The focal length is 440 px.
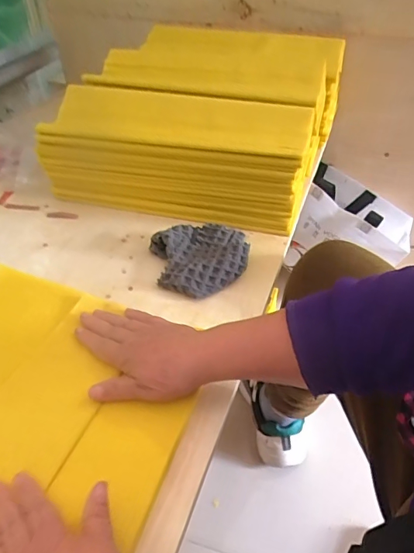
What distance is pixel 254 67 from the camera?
70.4 centimetres

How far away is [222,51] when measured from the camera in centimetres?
76.5

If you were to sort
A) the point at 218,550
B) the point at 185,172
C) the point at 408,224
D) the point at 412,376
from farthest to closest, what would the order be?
the point at 408,224, the point at 218,550, the point at 185,172, the point at 412,376

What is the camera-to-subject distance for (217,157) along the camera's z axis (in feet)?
1.848

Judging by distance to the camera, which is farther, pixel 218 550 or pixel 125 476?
pixel 218 550

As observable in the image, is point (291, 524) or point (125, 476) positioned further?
point (291, 524)

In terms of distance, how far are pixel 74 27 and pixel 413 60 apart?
0.741 metres

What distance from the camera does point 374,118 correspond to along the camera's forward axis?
3.036ft

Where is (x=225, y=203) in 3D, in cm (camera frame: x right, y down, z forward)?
(2.7, -10.0, 61.1)

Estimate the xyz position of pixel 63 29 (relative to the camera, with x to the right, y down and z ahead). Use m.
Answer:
(-0.330, -0.571, 1.057)

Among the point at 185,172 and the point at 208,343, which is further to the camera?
the point at 185,172

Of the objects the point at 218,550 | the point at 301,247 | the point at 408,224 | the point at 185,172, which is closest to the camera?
the point at 185,172

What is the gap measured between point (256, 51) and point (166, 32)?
224 mm

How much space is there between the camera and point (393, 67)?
0.853 meters

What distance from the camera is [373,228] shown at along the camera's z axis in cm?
89.7

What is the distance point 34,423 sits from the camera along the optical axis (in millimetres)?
393

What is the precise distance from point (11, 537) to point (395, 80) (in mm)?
907

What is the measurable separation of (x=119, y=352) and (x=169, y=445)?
100 mm

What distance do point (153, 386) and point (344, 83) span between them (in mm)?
770

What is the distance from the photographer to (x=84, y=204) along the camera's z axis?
67.9 centimetres

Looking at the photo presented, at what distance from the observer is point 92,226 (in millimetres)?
645

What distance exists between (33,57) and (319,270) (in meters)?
0.957

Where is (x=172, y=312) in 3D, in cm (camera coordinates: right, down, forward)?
(-4.0, 4.2, 50.5)
